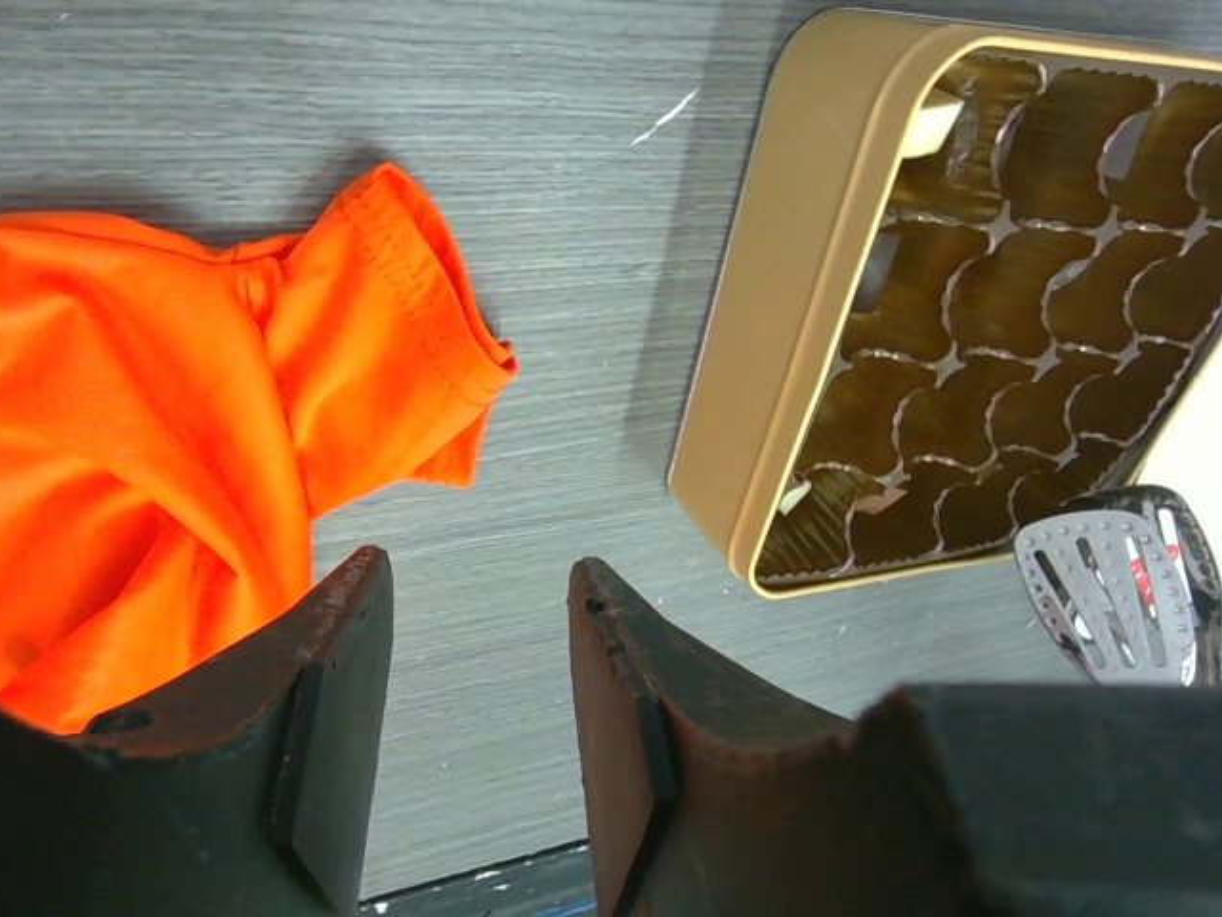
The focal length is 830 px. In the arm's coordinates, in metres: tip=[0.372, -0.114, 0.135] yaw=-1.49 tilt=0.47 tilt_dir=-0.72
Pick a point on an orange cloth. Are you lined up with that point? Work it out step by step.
Orange cloth: pixel (33, 428)
Spot straight below the gripper: (359, 356)
Gap right in the image ≈ -0.084 m
Gap up in the image ≈ -0.007 m
Image right, in the arm's axes = (cos(yaw), sin(yaw)) = (cos(-1.49), sin(-1.49)) = (0.081, -0.997)
Image up, in the arm's axes = (-sin(yaw), cos(yaw)) = (0.997, 0.081)
Move = gap right * image right + gap up * image up = -0.084 * (0.081, -0.997) + (-0.007) * (0.997, 0.081) = (-0.014, 0.083) m
Target = tip + move = (0.372, -0.114) + (-0.014, 0.083) = (0.358, -0.031) m
Distance to move = sqrt((-0.014)^2 + 0.083^2) = 0.084 m
Lined up (within 0.02 m)? 0.084 >= 0.02, so no
